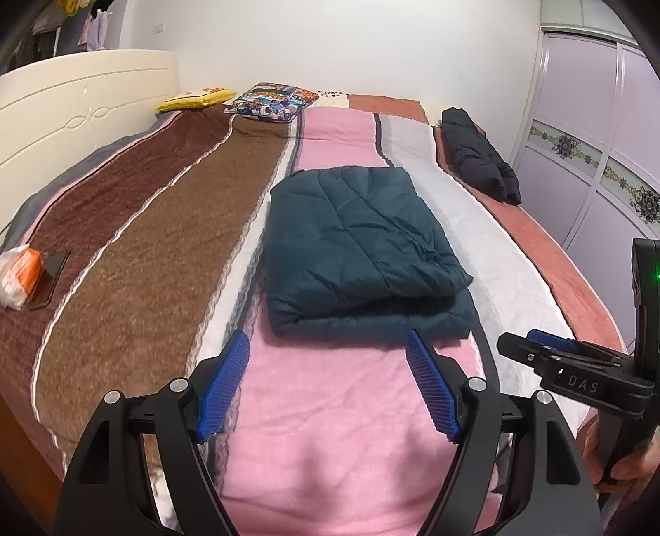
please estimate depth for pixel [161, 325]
around 291 mm
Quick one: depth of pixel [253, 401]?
around 256 mm
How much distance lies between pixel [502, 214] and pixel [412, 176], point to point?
around 371 mm
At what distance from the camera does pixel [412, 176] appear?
around 847 mm
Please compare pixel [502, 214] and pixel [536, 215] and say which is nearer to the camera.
pixel [502, 214]
